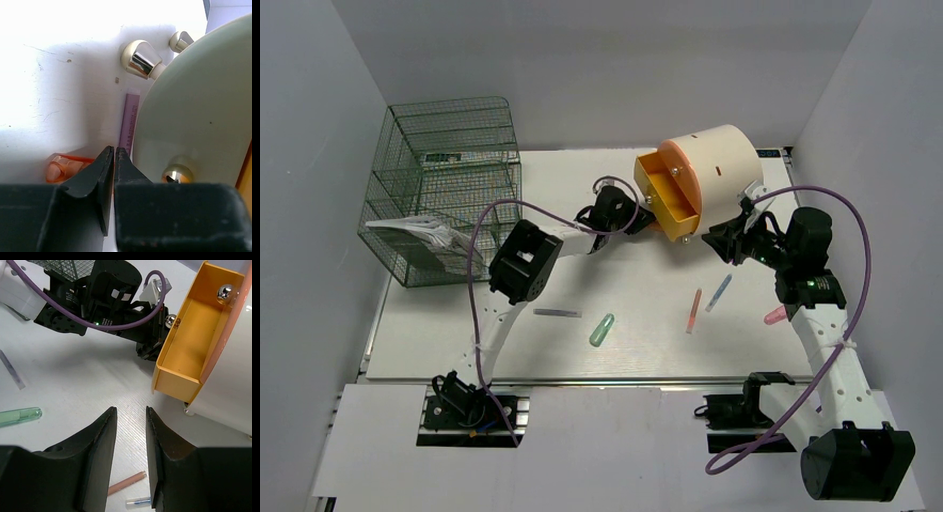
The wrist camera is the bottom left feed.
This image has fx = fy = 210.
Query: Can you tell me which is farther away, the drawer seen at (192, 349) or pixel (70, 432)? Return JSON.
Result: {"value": "pixel (70, 432)"}
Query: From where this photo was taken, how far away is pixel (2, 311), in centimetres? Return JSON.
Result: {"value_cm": 53.7}
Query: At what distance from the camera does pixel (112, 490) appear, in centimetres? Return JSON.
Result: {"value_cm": 33.9}
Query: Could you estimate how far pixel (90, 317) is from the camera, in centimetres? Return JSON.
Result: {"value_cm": 33.6}
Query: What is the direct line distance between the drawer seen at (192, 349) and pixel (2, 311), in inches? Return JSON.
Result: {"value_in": 19.1}
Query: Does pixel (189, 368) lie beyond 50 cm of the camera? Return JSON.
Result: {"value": false}
